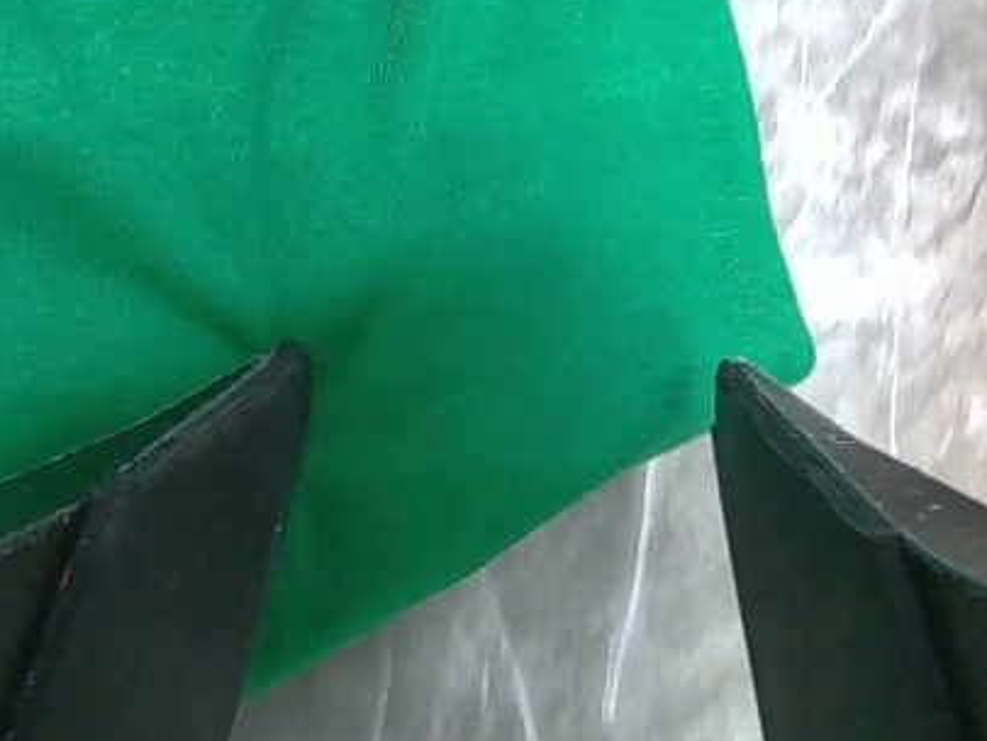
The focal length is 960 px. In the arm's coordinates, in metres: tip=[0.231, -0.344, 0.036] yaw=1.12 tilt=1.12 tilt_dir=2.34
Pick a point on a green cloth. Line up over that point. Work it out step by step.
Green cloth: at (220, 15)
Where the gripper would land: (436, 377)
Offset right in the image ≈ -0.040 m
Offset up in the image ≈ 0.056 m
Image right, in the arm's axes = (cos(yaw), sin(yaw)) = (cos(1.12), sin(1.12)) = (0.436, 0.900)
Image up, in the arm's axes = (-sin(yaw), cos(yaw)) = (-0.900, 0.436)
Move = offset right * image right + offset up * image up = -0.040 * (0.436, 0.900) + 0.056 * (-0.900, 0.436) = (-0.068, -0.012) m
New position = tip + move = (0.231, -0.344) + (-0.068, -0.012) = (0.163, -0.356) m
Length of the move = sqrt((-0.068)^2 + (-0.012)^2) = 0.069 m
Lined up to begin with (within 0.02 m)? 0.069 >= 0.02, so no
